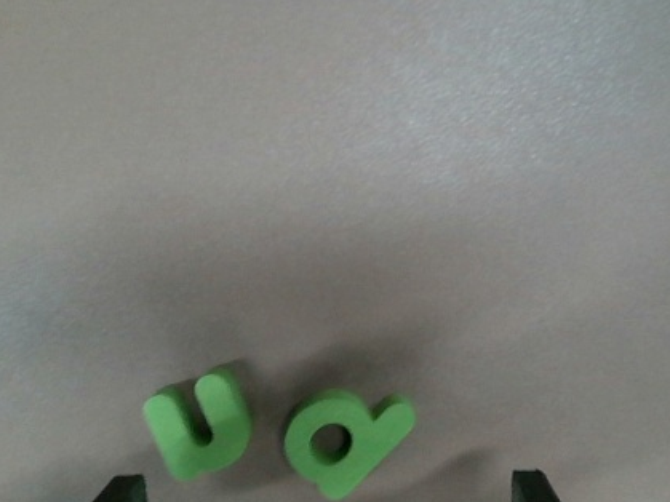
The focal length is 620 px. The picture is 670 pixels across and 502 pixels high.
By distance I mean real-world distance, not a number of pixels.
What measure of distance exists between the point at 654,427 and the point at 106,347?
5.93 inches

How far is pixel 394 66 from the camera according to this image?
15.8cm

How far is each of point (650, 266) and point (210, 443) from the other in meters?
0.125

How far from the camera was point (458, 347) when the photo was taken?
0.164 meters

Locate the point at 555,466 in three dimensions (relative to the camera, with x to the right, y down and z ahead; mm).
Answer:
(61, 59, 166)

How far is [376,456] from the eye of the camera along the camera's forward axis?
0.161 metres

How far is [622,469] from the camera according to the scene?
6.50 inches

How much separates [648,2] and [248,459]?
160 mm

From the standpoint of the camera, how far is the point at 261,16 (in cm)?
15.8

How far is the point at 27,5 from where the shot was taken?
0.527ft

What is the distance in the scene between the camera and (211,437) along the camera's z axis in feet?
0.548

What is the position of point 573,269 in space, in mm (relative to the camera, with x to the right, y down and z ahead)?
(63, 5, 160)

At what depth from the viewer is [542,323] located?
0.162 meters

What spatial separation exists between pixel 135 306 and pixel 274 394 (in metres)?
0.044

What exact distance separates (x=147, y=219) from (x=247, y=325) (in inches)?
1.49

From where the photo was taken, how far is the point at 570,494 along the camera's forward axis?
0.167 meters

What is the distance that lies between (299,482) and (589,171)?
0.114 m

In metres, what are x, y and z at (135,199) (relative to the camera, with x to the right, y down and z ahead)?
(-0.052, -0.014, 0.165)
